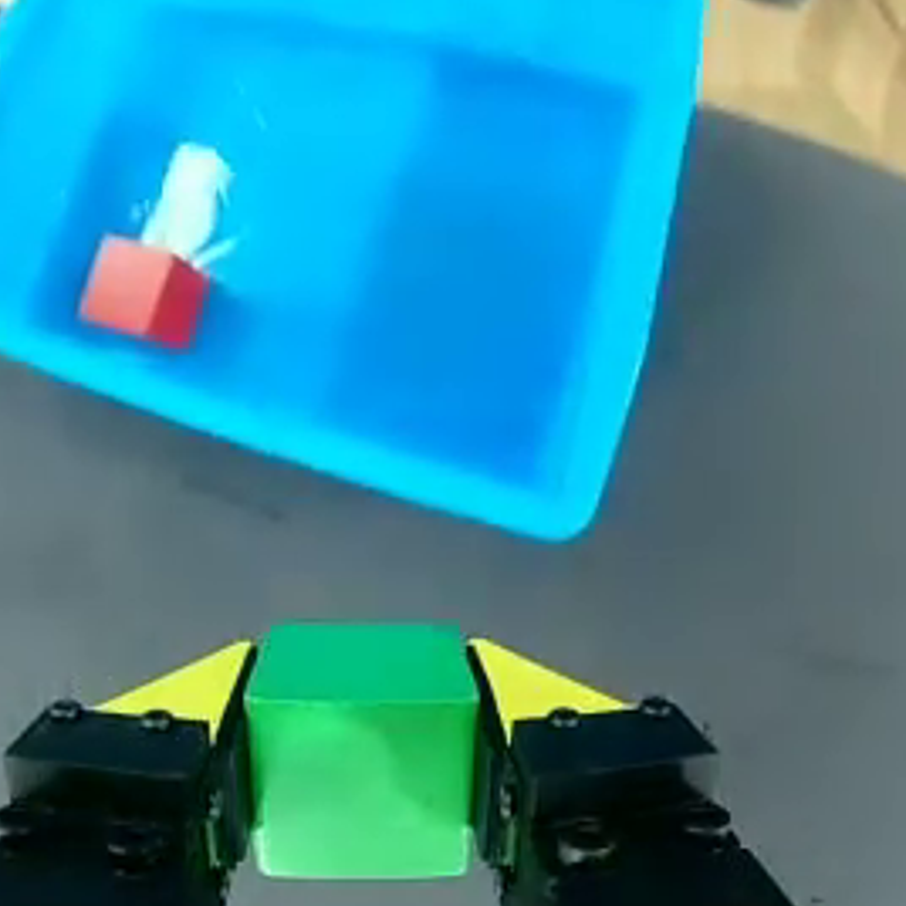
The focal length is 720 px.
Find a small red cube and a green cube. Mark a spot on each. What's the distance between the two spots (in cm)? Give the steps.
Small red cube: at (143, 295), depth ≈ 21.9 cm
Green cube: at (360, 711), depth ≈ 10.2 cm
Difference in the image plane ≈ 10.9 cm
Depth difference = 21.9 − 10.2 = 11.7 cm
Straight-line distance = √(difference in the image plane² + depth difference²) = √(10.9² + 11.7²) = 16.0 cm
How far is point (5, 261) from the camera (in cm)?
24.0
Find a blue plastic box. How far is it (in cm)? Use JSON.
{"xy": [444, 96], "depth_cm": 24.2}
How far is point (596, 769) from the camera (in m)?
0.078
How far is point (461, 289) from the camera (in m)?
0.234
